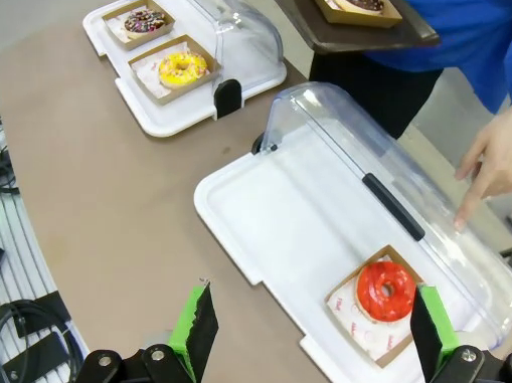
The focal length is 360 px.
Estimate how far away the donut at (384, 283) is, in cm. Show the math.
Real span ≈ 8.8 cm
Edges: (385, 261), (385, 321)
Apparent span = 321 - 261 = 60 px
Depth = focal length * real span / apparent span = 360 * 8.8 / 60 = 52.8 cm
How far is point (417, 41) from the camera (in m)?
0.526
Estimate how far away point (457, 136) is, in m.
1.909
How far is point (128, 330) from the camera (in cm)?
44.2
